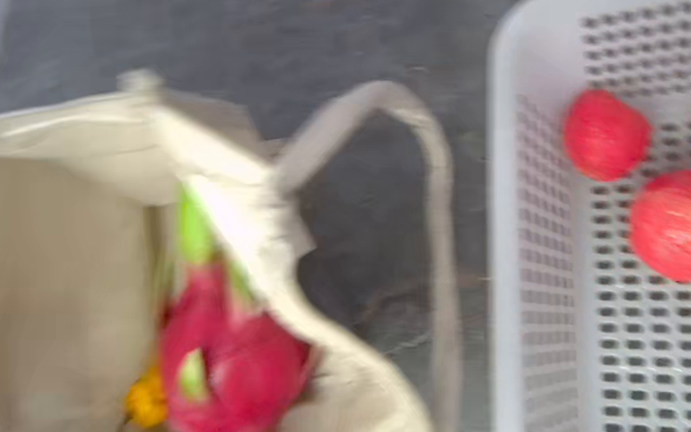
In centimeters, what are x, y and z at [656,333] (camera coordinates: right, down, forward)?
(19.7, 7.0, 32.5)

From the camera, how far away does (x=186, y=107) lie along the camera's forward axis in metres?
0.242

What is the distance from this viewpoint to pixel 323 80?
0.481 metres

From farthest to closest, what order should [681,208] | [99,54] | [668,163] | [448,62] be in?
[99,54] → [448,62] → [668,163] → [681,208]

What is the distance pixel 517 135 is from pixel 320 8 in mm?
270

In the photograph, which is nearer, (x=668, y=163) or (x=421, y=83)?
(x=668, y=163)

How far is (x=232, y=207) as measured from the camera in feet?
0.794

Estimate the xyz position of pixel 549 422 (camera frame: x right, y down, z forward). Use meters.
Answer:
(0.113, 0.105, 0.293)

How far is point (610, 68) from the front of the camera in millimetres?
324

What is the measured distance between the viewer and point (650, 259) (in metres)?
0.293

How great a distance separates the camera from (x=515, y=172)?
284 millimetres

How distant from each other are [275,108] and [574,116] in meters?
0.268

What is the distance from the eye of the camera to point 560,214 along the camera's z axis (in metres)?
0.330

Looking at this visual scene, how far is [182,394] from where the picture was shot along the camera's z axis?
1.140 ft

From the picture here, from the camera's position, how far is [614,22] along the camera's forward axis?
0.290 meters

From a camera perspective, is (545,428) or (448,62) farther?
(448,62)

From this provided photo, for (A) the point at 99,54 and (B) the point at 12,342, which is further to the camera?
(A) the point at 99,54

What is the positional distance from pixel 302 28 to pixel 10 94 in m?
0.365

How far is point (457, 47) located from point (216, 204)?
0.260 meters

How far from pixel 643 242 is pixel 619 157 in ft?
0.169

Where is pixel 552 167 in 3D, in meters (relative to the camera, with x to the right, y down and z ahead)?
(0.131, -0.029, 0.329)

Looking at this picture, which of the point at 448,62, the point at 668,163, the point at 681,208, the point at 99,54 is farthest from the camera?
the point at 99,54

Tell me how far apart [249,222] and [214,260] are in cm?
12.6
